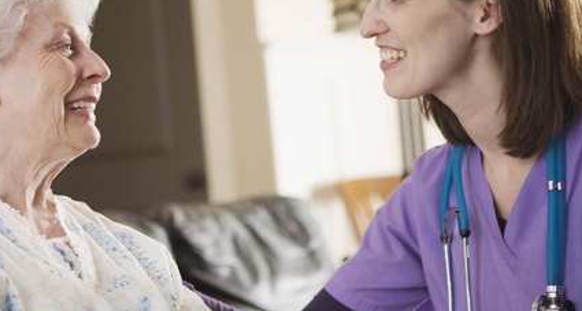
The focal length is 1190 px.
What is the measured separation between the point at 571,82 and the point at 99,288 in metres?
0.70

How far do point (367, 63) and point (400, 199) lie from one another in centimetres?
370

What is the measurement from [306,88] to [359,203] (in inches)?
21.5

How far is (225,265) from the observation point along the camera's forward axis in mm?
3220

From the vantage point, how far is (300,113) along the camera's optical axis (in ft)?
16.7

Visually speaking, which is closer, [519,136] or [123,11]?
[519,136]

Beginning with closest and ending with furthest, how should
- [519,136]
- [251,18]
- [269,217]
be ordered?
[519,136] < [269,217] < [251,18]

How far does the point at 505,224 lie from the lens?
1686 millimetres

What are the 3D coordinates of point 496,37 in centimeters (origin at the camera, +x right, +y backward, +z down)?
(28, -166, -16)

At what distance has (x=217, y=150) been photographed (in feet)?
16.1

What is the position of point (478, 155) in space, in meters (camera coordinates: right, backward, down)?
(0.28, -1.77, 0.00)

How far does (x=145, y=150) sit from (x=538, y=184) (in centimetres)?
339

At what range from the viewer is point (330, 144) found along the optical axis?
5.26m

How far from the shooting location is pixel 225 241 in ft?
10.8

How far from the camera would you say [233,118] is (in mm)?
4905

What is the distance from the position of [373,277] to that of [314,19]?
3.42 meters

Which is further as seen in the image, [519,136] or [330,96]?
[330,96]

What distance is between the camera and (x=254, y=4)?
482 cm

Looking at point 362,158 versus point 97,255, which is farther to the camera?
point 362,158

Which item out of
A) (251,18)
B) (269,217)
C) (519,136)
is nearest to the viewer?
(519,136)

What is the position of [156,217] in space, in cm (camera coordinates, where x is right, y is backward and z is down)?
(-36, -317, 17)

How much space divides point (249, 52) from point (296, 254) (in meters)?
1.53

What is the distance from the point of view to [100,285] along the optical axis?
1.61m
